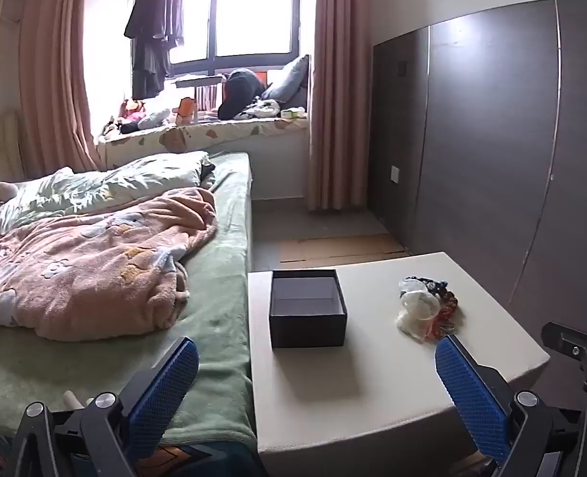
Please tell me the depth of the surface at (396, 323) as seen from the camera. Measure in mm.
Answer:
435 mm
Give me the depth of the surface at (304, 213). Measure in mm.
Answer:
2084 mm
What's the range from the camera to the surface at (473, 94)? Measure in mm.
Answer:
868 mm
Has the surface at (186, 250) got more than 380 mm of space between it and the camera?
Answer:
yes
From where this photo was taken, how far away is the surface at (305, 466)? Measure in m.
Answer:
0.275 m
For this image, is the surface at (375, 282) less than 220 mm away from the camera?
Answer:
no
